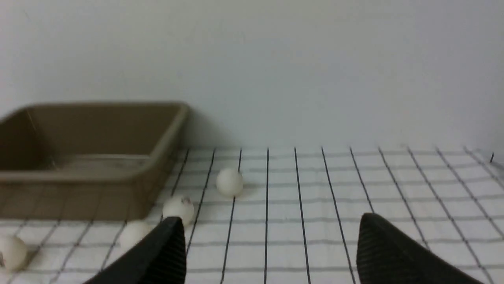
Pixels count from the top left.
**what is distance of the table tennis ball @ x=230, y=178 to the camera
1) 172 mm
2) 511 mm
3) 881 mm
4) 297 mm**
2)

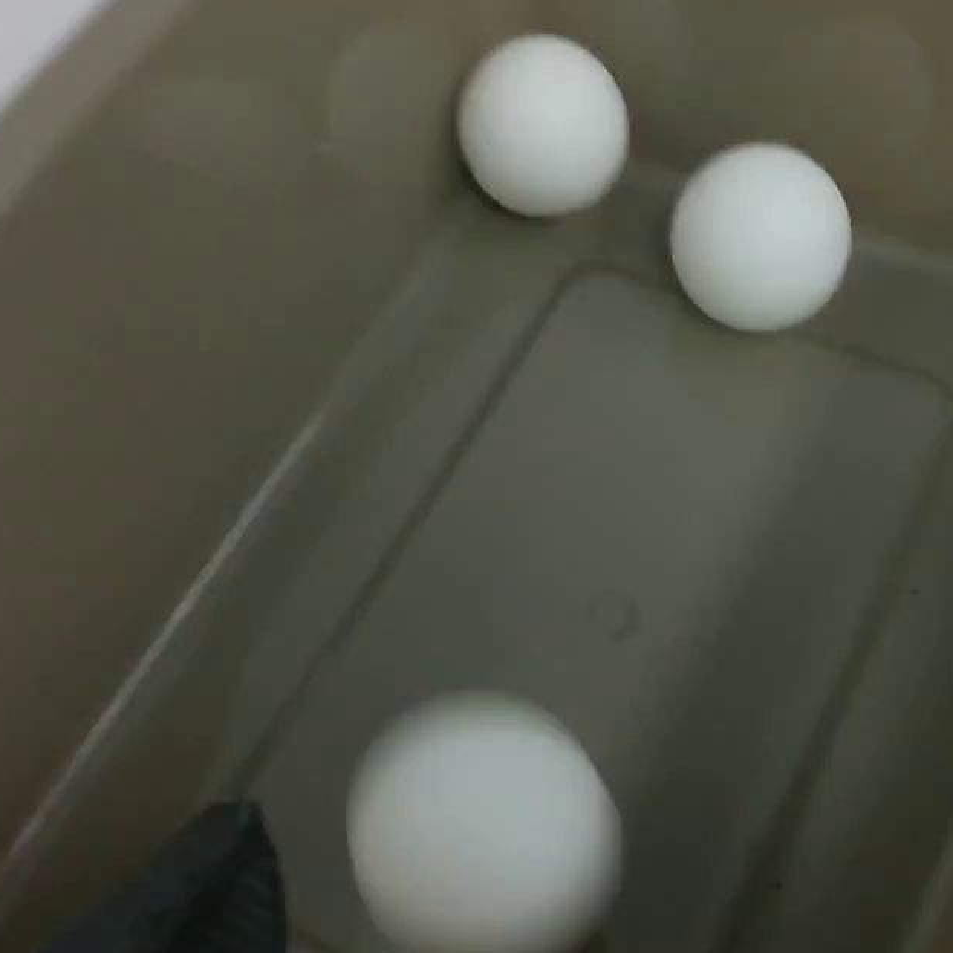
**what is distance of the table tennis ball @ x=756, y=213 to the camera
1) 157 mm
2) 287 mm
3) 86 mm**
2)

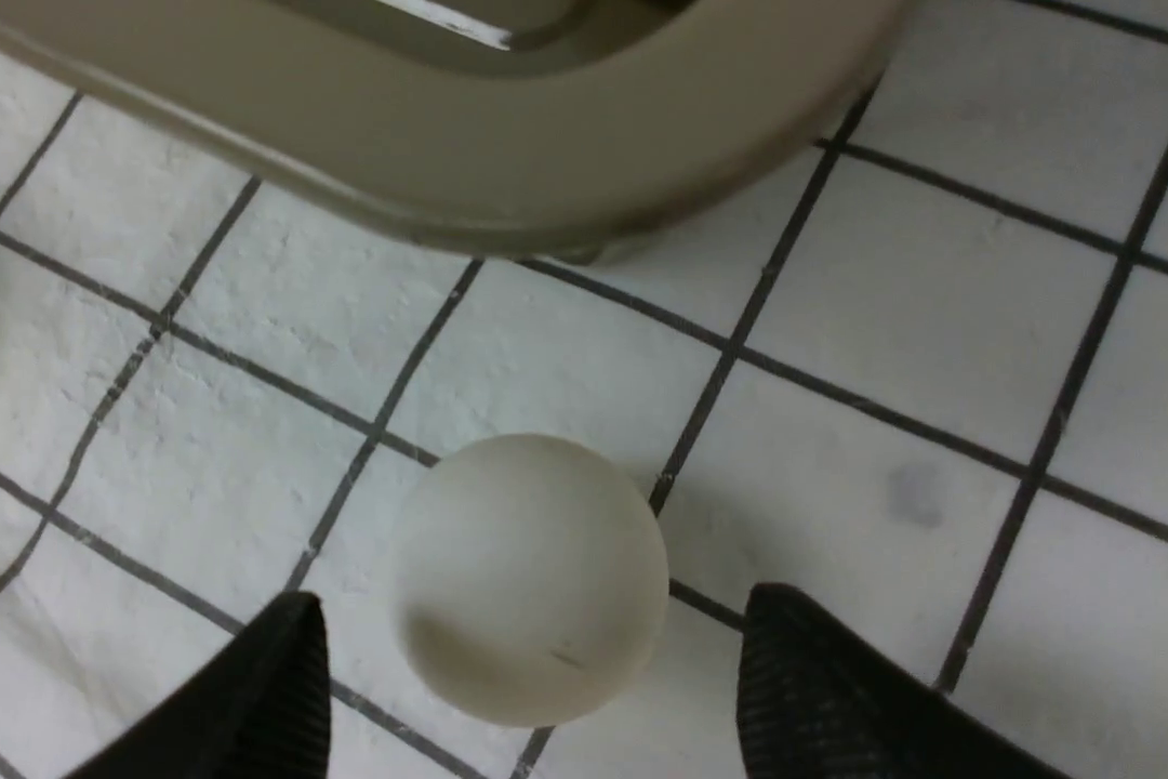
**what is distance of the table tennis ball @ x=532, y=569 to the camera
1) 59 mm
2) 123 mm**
2)

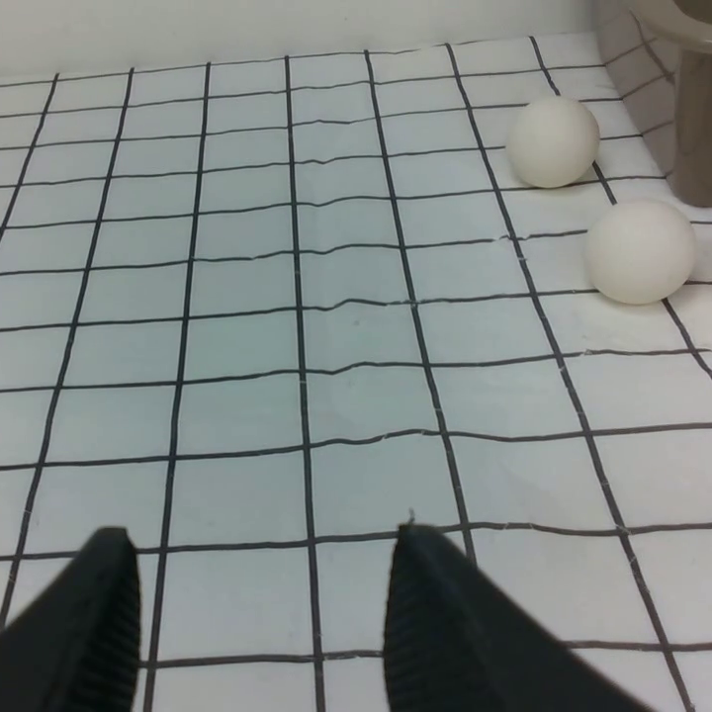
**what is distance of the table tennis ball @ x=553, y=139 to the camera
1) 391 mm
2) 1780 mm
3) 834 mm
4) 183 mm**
1)

